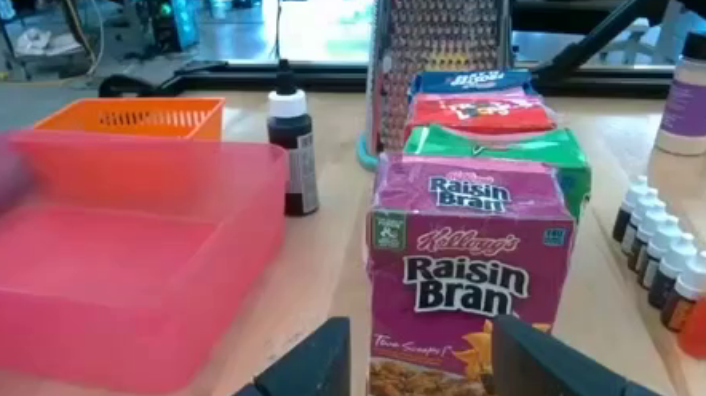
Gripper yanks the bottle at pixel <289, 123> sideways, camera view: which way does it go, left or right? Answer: right
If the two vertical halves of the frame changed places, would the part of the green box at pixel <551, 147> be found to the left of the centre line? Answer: yes
